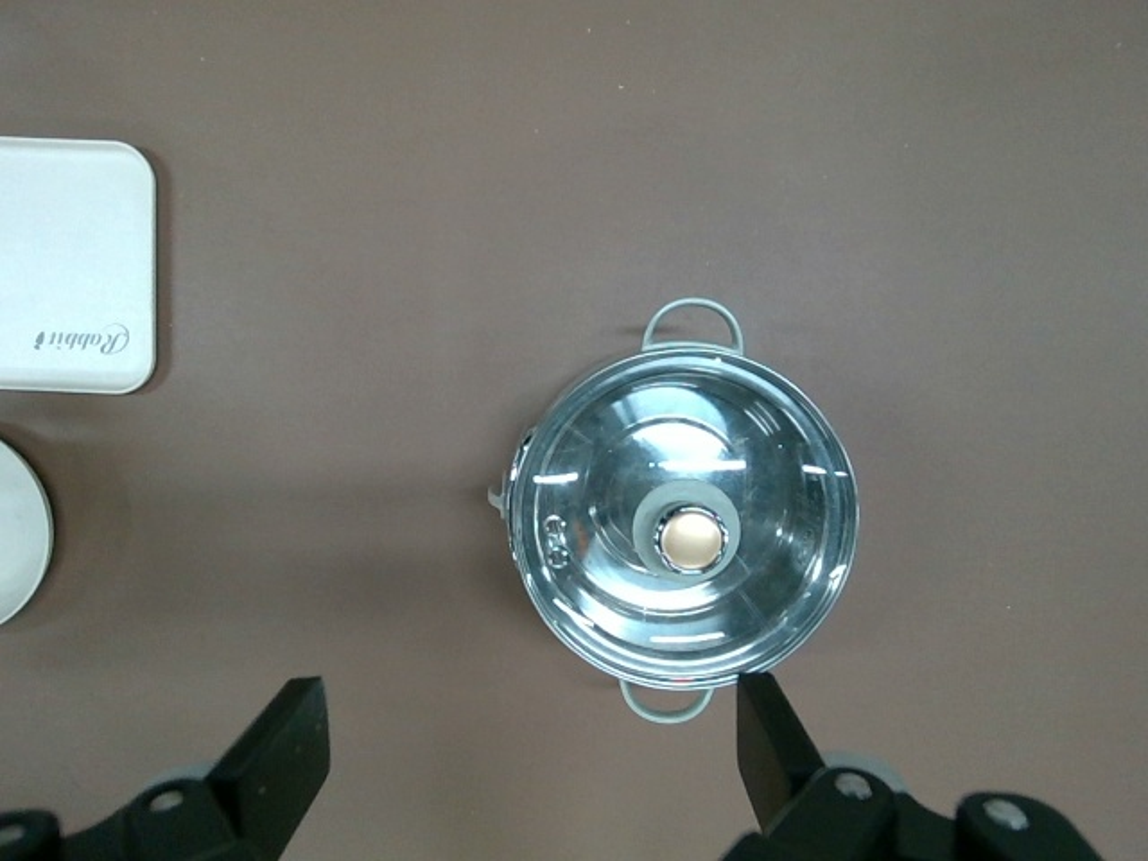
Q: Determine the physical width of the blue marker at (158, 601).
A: Not found
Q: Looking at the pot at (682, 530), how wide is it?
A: Approximately 23.9 cm
